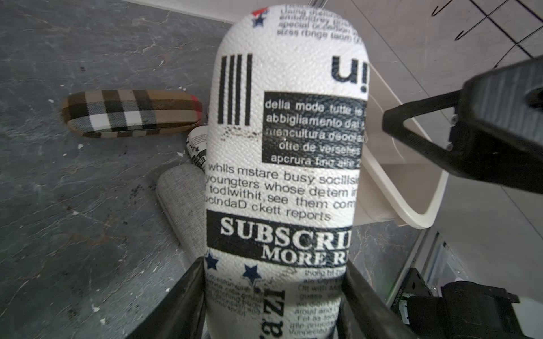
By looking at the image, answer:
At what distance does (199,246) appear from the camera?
217 mm

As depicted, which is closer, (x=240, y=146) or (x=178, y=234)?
(x=240, y=146)

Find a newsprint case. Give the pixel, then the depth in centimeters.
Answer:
(288,146), 6.7 centimeters

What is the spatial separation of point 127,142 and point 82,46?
16.9 centimetres

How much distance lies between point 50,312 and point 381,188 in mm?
334

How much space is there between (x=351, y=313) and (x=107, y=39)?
461mm

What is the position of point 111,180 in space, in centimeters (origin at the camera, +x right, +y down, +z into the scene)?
(-19.6, 2.1, 23.3)

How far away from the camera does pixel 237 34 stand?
0.227ft

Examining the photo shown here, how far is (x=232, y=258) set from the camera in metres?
0.075

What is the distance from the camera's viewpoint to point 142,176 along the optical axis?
25.1 centimetres

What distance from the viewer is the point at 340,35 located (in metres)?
0.065

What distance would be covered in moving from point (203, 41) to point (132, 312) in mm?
465

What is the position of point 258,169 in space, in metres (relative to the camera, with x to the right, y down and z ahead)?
(-0.005, 0.002, 0.069)

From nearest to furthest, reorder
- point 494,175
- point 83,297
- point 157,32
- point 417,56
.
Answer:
point 494,175, point 83,297, point 157,32, point 417,56

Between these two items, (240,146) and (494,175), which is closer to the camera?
(240,146)

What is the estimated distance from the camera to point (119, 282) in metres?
0.197

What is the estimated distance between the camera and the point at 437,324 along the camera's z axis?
11.89 inches

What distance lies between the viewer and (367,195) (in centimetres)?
23.3
